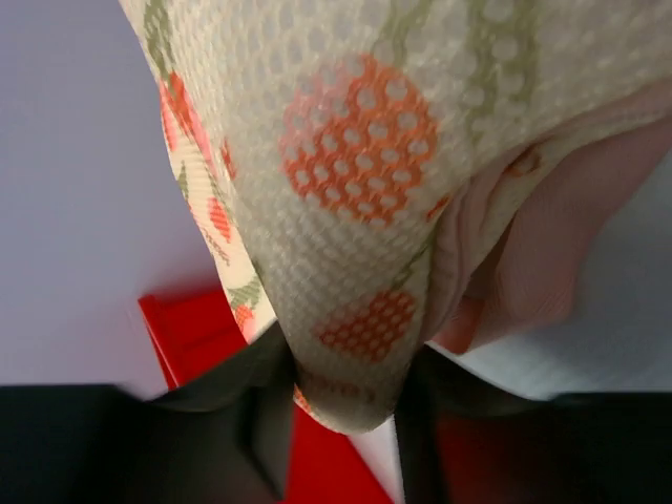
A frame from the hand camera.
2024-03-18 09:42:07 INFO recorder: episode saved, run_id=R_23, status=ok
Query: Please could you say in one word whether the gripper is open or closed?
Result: Closed
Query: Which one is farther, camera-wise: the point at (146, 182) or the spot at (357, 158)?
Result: the point at (146, 182)
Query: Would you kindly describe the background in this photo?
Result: The background is a plain, pale grey area with something bright red in it.
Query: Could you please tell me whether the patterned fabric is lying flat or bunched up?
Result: Bunched up
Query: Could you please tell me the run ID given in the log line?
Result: R_23
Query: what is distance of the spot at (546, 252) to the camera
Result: approx. 101 mm
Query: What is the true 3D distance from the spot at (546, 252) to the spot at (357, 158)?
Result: approx. 63 mm
